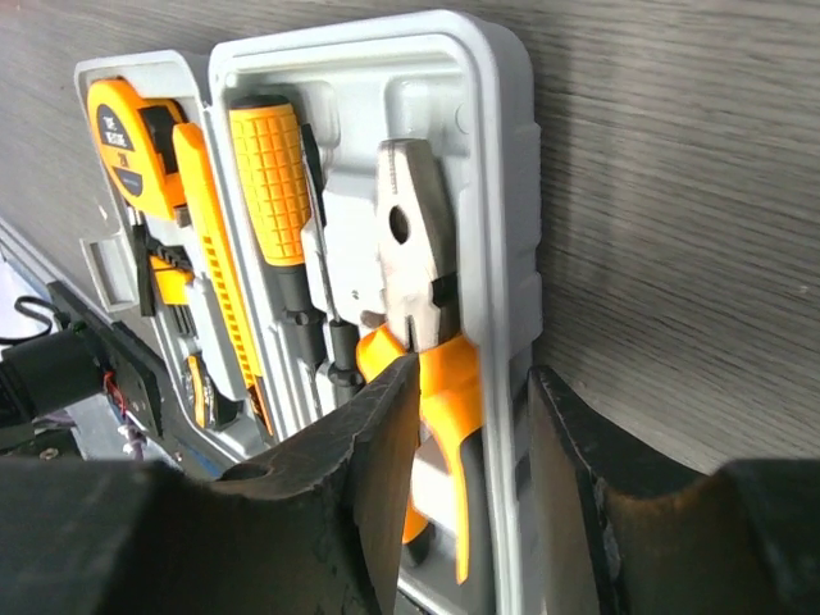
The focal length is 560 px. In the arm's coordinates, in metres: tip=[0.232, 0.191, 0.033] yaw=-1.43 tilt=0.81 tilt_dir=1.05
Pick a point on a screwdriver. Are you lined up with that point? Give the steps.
Screwdriver: pixel (262, 112)
Where the gripper would land if lowered straight down: (475, 368)
Gap right in the image ~ -0.088 m
Gap up in the image ~ 0.062 m
Image right, in the arm's axes = (cos(yaw), sin(yaw)) = (cos(-1.43), sin(-1.43)) = (0.140, -0.990)
Image up, in the arm's axes = (-sin(yaw), cos(yaw)) = (0.990, 0.140)
Move = gap right * image right + gap up * image up = -0.088 * (0.140, -0.990) + 0.062 * (0.990, 0.140) = (0.049, 0.096) m
Target = tip + move = (0.232, 0.191) + (0.049, 0.096) = (0.281, 0.287) m
Distance to move = sqrt(0.049**2 + 0.096**2) = 0.108 m
Lined up (within 0.02 m)? 0.108 >= 0.02, so no
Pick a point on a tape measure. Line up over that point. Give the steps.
Tape measure: pixel (133, 121)
Where the gripper would land if lowered straight down: (475, 368)
Gap right in the image ~ -0.177 m
Gap up in the image ~ 0.054 m
Image right, in the arm's axes = (cos(yaw), sin(yaw)) = (cos(-1.43), sin(-1.43)) = (0.140, -0.990)
Image up, in the arm's axes = (-sin(yaw), cos(yaw)) = (0.990, 0.140)
Move = gap right * image right + gap up * image up = -0.177 * (0.140, -0.990) + 0.054 * (0.990, 0.140) = (0.029, 0.183) m
Target = tip + move = (0.232, 0.191) + (0.029, 0.183) = (0.261, 0.374) m
Distance to move = sqrt(0.029**2 + 0.183**2) = 0.185 m
Lined up to begin with (within 0.02 m)? 0.185 >= 0.02, so no
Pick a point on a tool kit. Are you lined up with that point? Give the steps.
Tool kit: pixel (318, 154)
Where the gripper would land if lowered straight down: (475, 368)
Gap right in the image ~ -0.074 m
Gap up in the image ~ 0.049 m
Image right, in the arm's axes = (cos(yaw), sin(yaw)) = (cos(-1.43), sin(-1.43)) = (0.140, -0.990)
Image up, in the arm's axes = (-sin(yaw), cos(yaw)) = (0.990, 0.140)
Move = gap right * image right + gap up * image up = -0.074 * (0.140, -0.990) + 0.049 * (0.990, 0.140) = (0.038, 0.080) m
Target = tip + move = (0.232, 0.191) + (0.038, 0.080) = (0.270, 0.271) m
Distance to move = sqrt(0.038**2 + 0.080**2) = 0.089 m
Lined up (within 0.02 m)? 0.089 >= 0.02, so no
